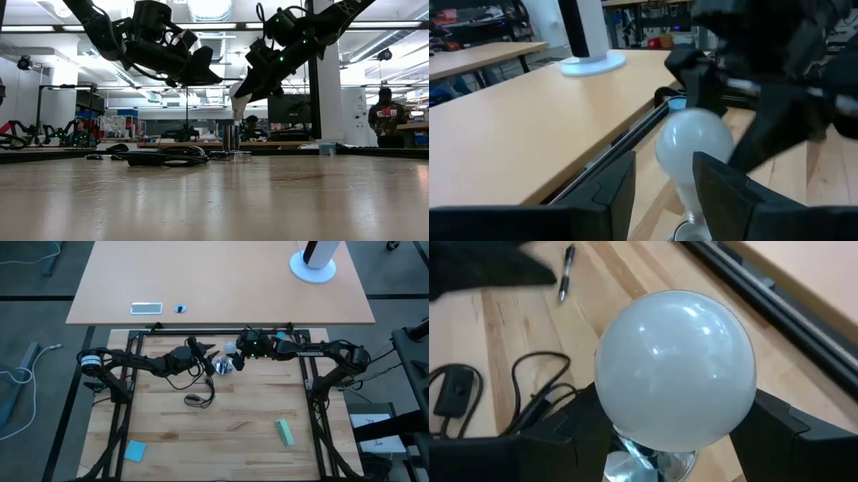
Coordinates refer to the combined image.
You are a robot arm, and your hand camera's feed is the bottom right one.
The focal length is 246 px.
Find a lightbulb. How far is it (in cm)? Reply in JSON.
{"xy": [674, 368], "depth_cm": 7.0}
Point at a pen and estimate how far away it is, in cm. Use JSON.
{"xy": [564, 284], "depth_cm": 37.3}
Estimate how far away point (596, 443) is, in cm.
7.5
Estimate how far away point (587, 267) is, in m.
0.407
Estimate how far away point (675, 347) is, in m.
0.072
